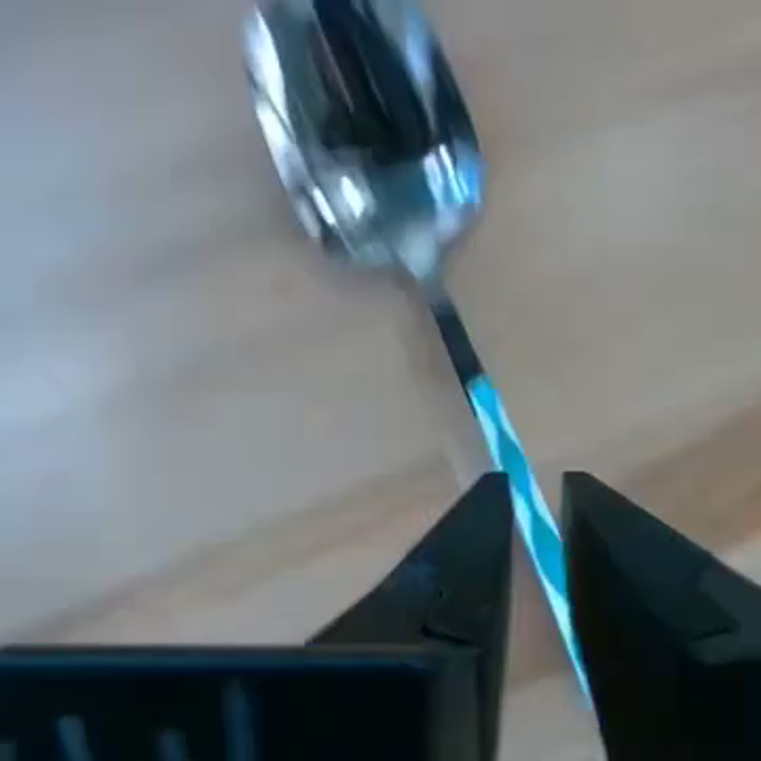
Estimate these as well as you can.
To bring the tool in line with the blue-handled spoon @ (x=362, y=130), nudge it left.
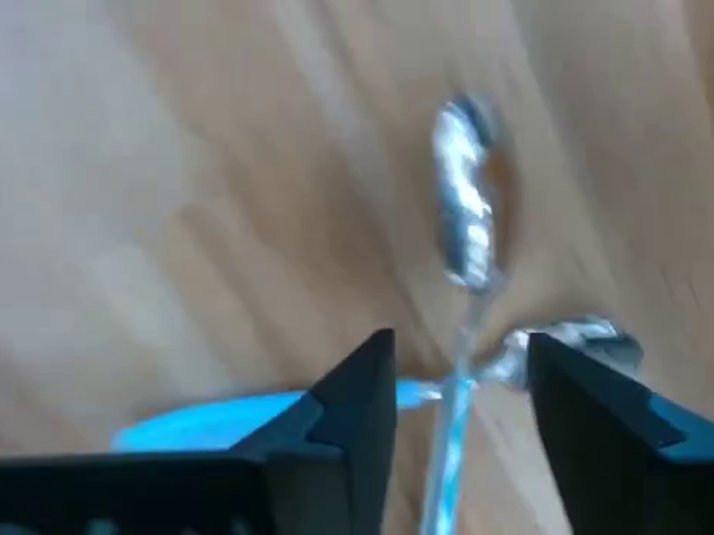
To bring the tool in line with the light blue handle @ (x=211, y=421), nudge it left.
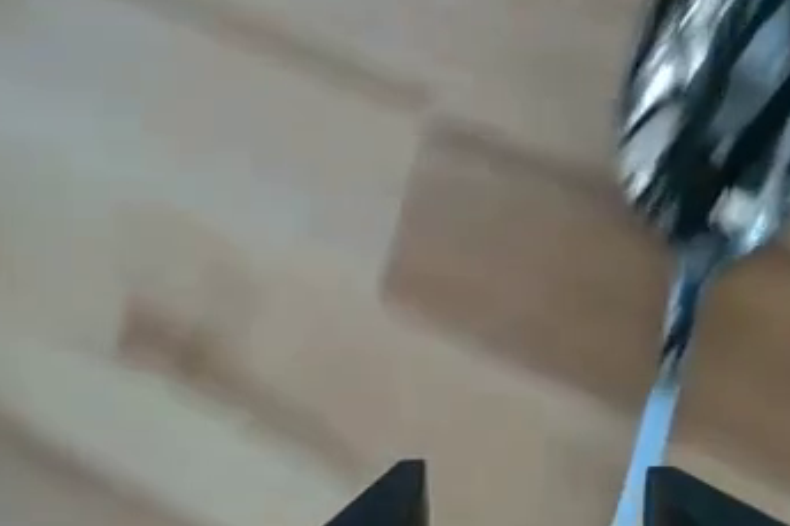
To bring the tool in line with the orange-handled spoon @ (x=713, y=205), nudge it right.
